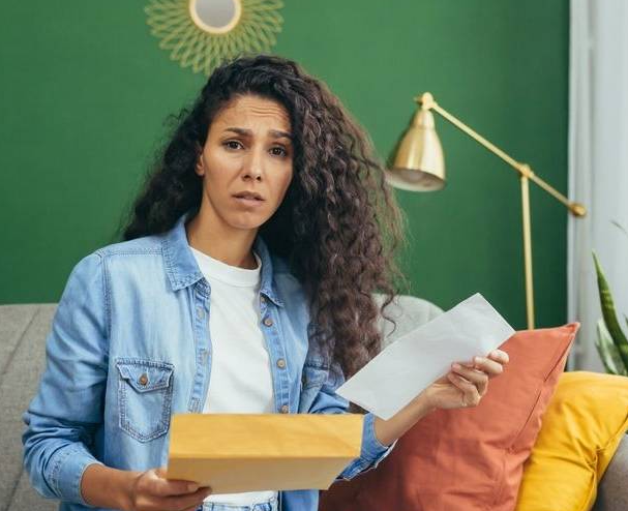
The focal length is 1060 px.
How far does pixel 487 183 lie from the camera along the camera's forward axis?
318cm

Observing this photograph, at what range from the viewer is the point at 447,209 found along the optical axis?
3.18 meters

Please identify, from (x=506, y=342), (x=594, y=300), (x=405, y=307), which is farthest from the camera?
(x=594, y=300)

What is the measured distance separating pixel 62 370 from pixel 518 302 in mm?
1875

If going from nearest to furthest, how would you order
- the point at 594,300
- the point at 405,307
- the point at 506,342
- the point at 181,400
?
1. the point at 181,400
2. the point at 506,342
3. the point at 405,307
4. the point at 594,300

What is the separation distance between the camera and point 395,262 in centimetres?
205

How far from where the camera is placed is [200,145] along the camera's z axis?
72.8 inches

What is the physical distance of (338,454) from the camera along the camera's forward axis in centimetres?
117

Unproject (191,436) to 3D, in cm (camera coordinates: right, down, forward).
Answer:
(-13, 19, 115)

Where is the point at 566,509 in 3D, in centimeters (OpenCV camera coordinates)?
(44, 44, 184)

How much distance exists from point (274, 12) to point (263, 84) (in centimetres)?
141

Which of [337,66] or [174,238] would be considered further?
[337,66]

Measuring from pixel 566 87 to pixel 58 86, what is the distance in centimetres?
150

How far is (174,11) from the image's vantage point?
3.10 meters

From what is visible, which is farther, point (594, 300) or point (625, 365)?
point (594, 300)

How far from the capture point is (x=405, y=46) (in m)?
3.18

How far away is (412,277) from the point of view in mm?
3181

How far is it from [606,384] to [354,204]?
1.89 feet

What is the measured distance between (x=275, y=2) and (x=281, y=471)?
2.17 meters

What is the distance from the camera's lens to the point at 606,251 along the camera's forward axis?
114 inches

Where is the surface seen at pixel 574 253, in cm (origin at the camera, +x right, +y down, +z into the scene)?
(76, 0, 308)

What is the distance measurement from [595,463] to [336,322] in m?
0.53

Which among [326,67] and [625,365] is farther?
[326,67]
